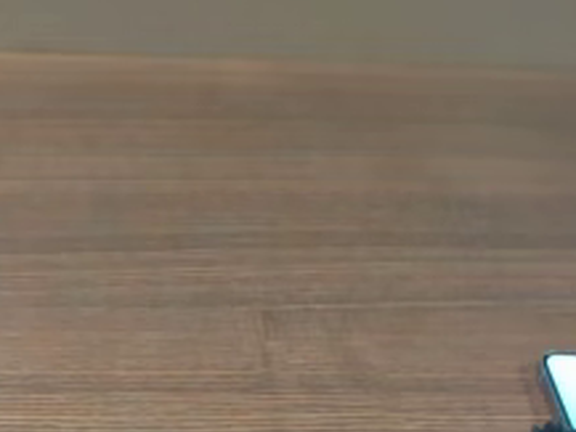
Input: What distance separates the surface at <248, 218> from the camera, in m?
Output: 0.456
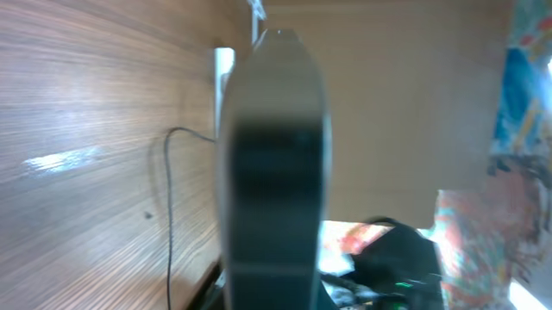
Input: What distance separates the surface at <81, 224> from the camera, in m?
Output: 0.297
